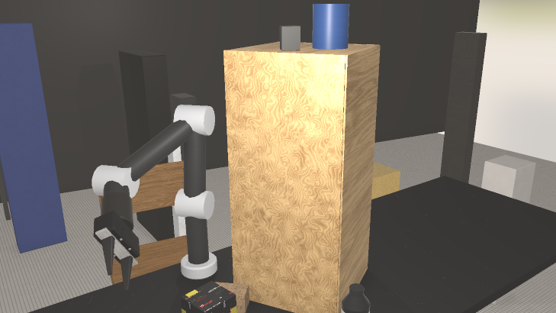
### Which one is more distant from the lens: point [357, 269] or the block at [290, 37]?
point [357, 269]

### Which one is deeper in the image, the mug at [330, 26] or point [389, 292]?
point [389, 292]

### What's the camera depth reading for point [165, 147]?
110.9 centimetres

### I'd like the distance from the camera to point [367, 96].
102.7 centimetres

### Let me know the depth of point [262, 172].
100.8 centimetres

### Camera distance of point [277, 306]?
109.5 centimetres

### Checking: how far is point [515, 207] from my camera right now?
162.3 centimetres

